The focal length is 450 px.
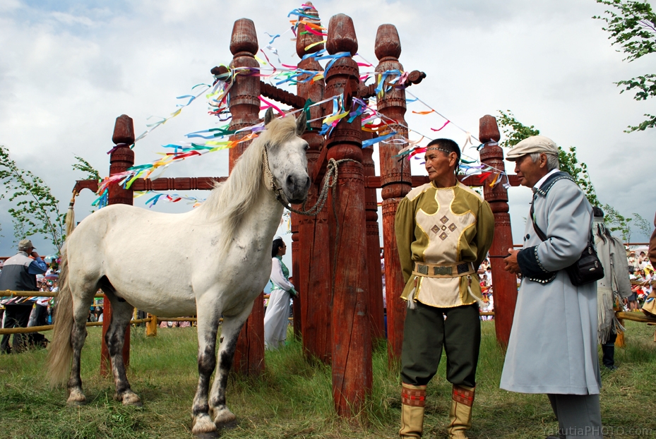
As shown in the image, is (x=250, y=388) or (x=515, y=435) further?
(x=250, y=388)

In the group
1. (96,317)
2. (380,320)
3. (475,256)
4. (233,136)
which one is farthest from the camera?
(96,317)

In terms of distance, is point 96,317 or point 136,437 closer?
point 136,437

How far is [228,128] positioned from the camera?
15.3 feet

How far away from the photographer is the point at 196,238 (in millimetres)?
3471

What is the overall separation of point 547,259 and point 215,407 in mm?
2509

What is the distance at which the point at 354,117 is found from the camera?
137 inches

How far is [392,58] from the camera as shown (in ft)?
16.9

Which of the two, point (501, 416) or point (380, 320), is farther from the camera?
point (380, 320)

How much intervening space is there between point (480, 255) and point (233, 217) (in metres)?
1.77

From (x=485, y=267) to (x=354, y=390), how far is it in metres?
10.2

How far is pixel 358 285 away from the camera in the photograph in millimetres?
3314

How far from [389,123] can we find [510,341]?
285cm

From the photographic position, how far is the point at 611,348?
5.40 meters

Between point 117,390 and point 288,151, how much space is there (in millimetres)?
2650

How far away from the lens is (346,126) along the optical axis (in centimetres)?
346

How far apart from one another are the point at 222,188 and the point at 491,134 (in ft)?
11.5

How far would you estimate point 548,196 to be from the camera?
8.64 ft

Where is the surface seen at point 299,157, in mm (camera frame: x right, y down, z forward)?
(-196, -429, 3129)

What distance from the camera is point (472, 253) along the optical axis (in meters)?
2.94

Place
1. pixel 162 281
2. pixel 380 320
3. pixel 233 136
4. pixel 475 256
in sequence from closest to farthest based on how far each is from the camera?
pixel 475 256, pixel 162 281, pixel 233 136, pixel 380 320

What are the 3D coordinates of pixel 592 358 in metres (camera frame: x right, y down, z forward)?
(1.45, 0.76, 2.47)

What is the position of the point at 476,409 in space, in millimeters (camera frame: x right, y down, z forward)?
(1235, 1577, 3736)
